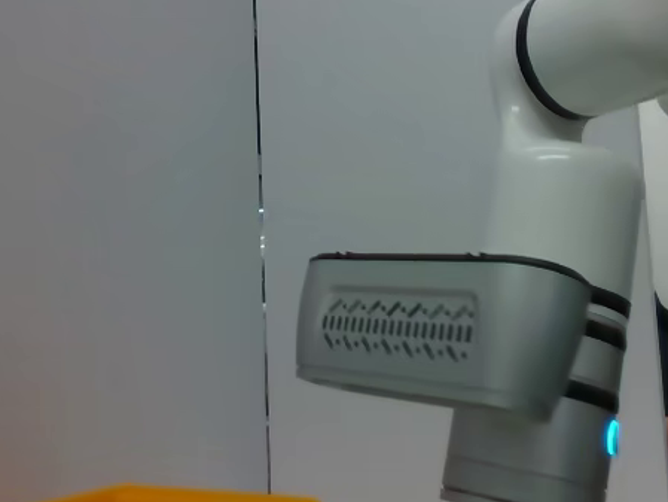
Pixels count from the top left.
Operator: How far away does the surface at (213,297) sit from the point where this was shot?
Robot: 0.924m
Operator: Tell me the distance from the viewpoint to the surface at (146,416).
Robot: 0.819m
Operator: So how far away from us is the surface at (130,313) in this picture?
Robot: 0.810m
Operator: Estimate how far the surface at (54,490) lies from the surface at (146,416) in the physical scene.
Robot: 0.123m
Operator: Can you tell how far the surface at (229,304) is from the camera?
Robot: 0.950m
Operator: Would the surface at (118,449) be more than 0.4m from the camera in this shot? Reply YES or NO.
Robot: YES
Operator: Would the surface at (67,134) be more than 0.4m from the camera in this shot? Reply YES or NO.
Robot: YES
